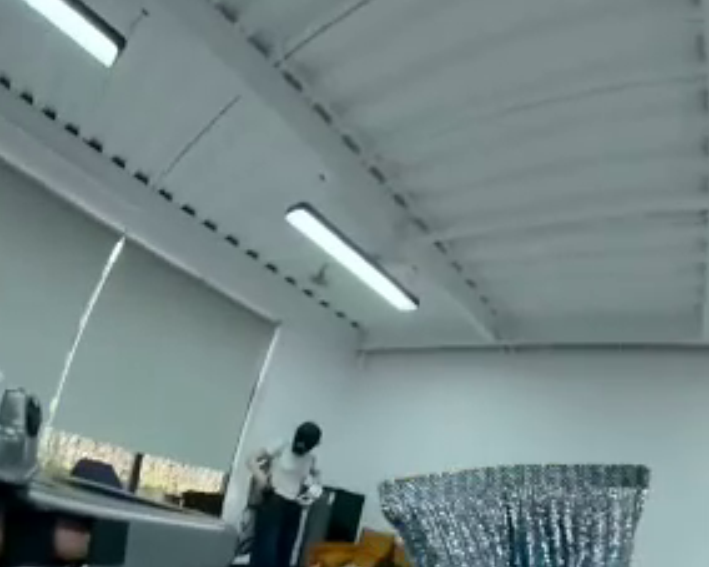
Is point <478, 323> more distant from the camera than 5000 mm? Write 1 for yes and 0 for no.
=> 0
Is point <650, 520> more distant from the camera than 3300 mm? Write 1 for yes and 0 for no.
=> 0
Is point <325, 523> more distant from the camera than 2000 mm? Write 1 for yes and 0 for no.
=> 1
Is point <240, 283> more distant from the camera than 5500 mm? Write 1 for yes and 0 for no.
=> 0
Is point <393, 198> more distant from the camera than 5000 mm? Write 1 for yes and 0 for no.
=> 0
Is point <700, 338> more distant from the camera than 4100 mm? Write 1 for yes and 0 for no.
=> 0
